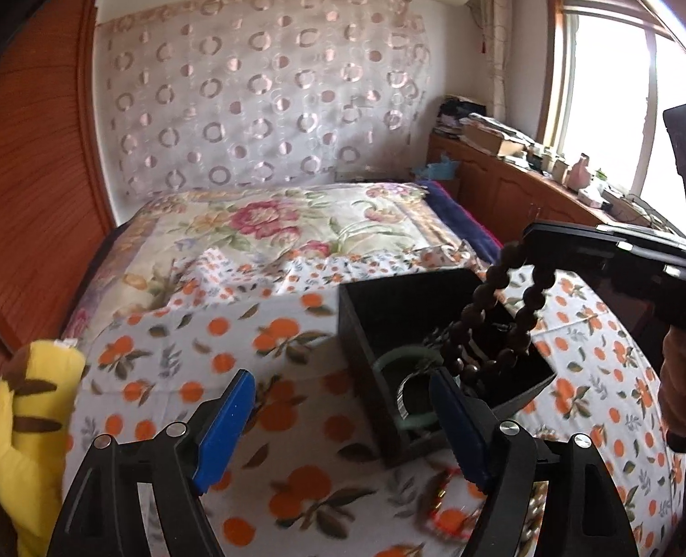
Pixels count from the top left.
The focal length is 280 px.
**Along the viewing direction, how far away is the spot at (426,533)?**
That's 0.114 m.

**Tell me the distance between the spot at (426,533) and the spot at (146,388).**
Somewhere around 0.237 m.

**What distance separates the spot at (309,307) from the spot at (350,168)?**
About 1.904 m, straight-line.

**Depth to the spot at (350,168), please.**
Maybe 1.972 m.

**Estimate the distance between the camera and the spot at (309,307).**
It's 0.268 m away.

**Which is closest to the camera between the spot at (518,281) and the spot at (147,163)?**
Closer: the spot at (518,281)

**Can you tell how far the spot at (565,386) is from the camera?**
Maybe 0.197 m.

